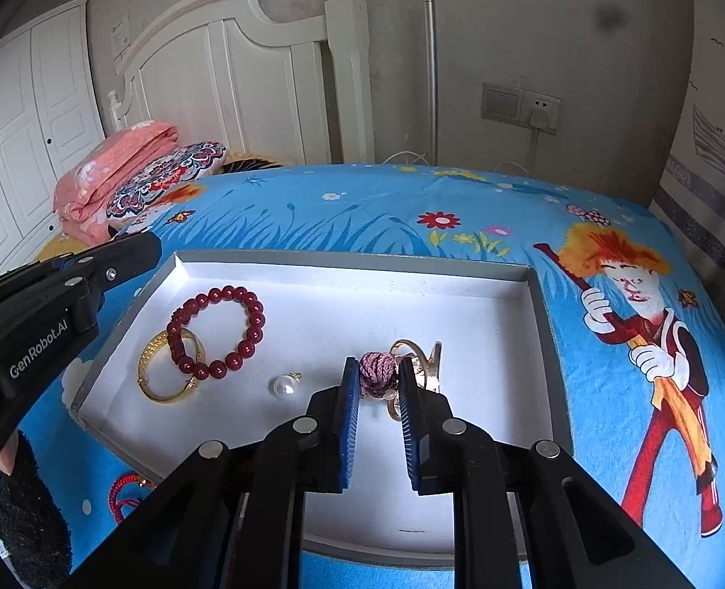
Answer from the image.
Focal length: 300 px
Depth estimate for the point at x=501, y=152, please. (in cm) Roughly 59.6 cm from the viewpoint.
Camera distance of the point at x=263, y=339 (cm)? Around 19.5 cm.
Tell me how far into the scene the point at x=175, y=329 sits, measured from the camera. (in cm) It's about 18.6 cm away.
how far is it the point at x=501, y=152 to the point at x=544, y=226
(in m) Approximately 0.437 m.
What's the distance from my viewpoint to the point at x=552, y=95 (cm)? I'd estimate 44.8 cm.
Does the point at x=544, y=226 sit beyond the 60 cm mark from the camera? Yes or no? no
